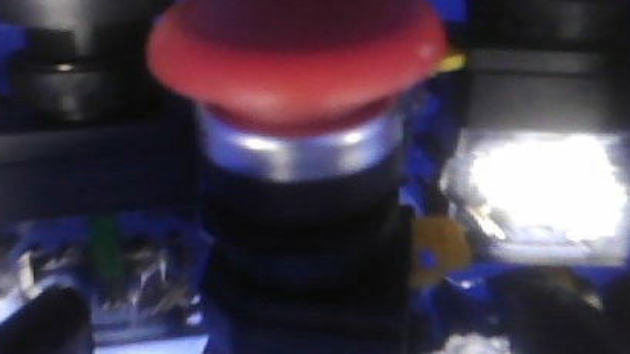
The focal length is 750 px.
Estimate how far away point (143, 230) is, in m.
0.13
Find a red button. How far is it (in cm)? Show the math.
Location: (293, 51)
Opposite edges: (149, 52), (443, 52)
Size in pixels = 443 − 149 = 294 px
Actual size ≈ 3.5 cm
Distance = focal length × actual size ÷ size in pixels = 750 × 3.5 ÷ 294 = 8.9 cm
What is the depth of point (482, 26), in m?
0.13
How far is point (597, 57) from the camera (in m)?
0.12
